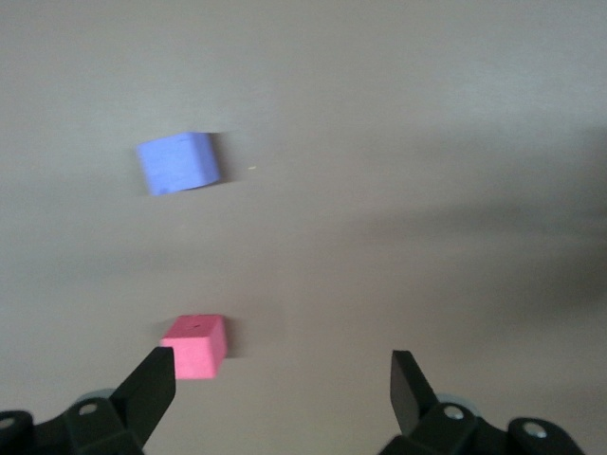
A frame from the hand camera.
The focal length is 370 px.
With a dark bar growing down from the image's top, would the pinkish-red block located at 196,346 stay uncovered longer than the purple-blue block located at 177,163? -> yes
With the camera's rightward direction counted as positive, is the sideways correction the gripper needs to line up with the purple-blue block located at 177,163 negative or positive? -> negative
